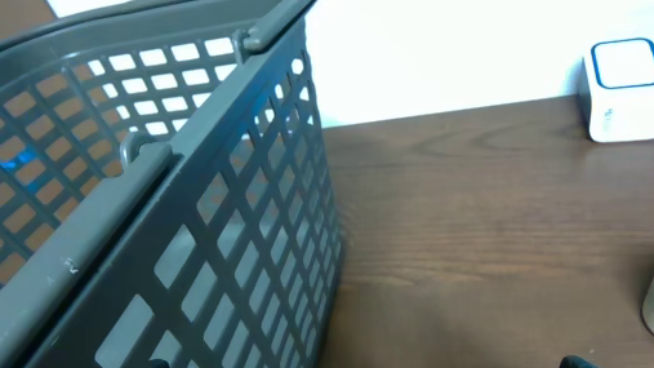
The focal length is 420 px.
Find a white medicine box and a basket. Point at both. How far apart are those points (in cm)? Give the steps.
White medicine box: at (626, 88), depth: about 48.6 cm
Basket: at (179, 274), depth: about 16.6 cm
Offset in the image plane: about 42.4 cm
Depth offset = 48.6 - 16.6 = 32.0 cm
Distance = sqrt(offset in the image plane^2 + depth offset^2) = sqrt(42.4^2 + 32.0^2) = 53.1 cm
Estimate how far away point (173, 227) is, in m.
0.150
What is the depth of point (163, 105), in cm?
41.4
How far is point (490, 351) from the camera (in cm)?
35.9
